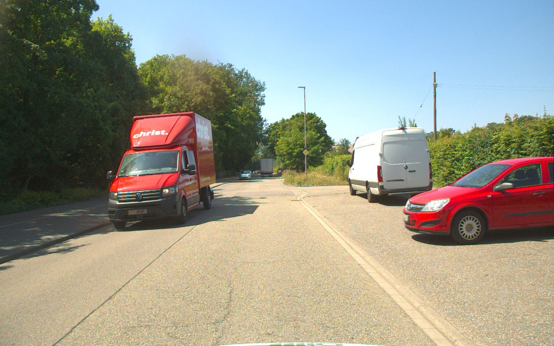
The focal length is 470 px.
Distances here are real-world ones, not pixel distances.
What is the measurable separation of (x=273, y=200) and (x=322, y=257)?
1390cm

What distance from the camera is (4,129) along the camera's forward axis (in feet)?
63.0

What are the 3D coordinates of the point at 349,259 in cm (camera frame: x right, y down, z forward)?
(114, 144, 783)

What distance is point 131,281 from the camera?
252 inches

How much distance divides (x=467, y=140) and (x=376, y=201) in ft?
16.1

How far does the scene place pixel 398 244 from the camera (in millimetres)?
8858

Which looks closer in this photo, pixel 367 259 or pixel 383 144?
pixel 367 259

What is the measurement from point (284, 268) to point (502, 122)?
14.0 metres

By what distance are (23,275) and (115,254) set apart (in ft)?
5.09

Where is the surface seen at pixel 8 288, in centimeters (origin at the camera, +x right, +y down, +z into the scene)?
(-382, 158, 653)

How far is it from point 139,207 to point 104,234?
1.15 meters

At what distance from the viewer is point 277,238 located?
9.99 meters

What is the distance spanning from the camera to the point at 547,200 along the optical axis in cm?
862

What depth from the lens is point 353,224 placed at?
39.7 feet

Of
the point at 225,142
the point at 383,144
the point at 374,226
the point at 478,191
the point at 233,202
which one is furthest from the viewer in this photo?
the point at 225,142

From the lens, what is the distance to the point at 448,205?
8.54 m

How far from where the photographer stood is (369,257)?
7.89m

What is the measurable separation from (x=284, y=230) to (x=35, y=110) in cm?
1689

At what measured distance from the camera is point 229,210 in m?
16.7

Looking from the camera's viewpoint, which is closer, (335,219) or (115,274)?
(115,274)

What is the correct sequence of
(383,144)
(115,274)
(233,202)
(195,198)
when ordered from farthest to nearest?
1. (233,202)
2. (383,144)
3. (195,198)
4. (115,274)

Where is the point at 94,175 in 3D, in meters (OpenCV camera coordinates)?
(-12.28, 0.35, 30.61)

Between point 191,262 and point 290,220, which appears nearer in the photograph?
point 191,262
